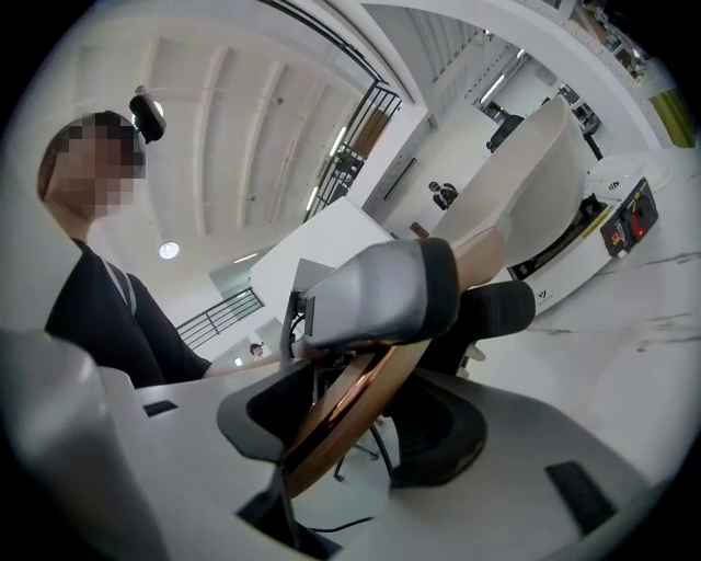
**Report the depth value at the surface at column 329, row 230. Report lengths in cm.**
221.3 cm

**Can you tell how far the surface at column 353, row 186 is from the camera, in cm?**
316.2 cm

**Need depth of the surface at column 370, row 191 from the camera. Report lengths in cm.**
301.7 cm

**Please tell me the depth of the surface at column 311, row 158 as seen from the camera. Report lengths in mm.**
5251 mm

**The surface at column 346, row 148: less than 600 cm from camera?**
Yes

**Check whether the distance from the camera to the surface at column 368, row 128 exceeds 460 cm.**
No

